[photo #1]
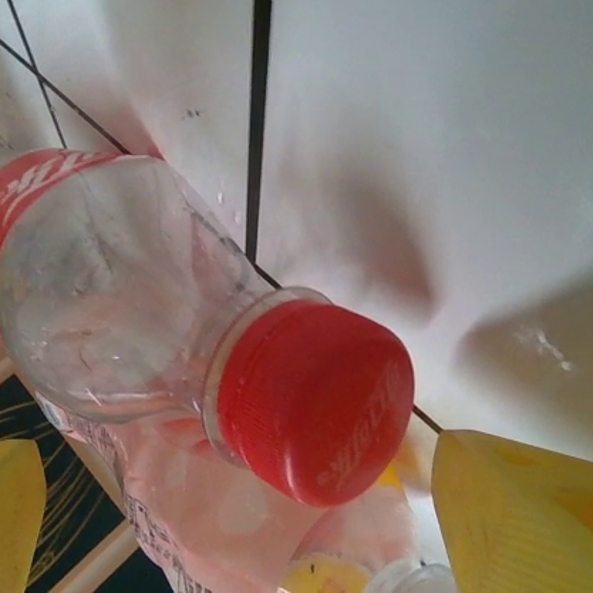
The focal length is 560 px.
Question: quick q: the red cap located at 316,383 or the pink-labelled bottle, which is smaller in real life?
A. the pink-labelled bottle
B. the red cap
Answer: B.

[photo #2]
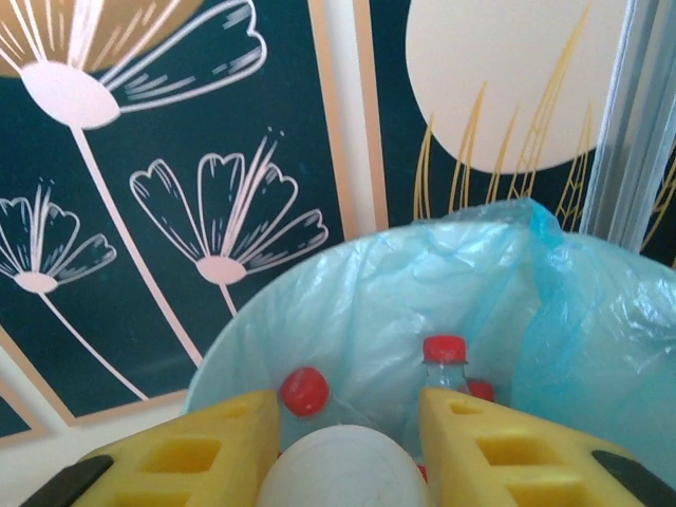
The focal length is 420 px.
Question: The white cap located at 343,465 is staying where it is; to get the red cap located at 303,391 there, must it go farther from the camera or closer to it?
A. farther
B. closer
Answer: B.

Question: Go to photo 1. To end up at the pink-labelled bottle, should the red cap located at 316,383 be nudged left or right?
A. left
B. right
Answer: A.

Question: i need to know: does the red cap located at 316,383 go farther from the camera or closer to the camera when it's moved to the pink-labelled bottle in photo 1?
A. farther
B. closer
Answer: A.

